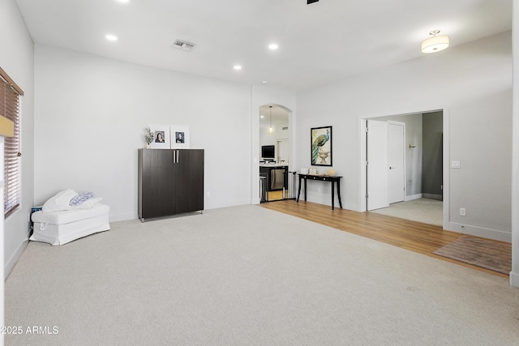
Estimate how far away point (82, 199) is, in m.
3.949
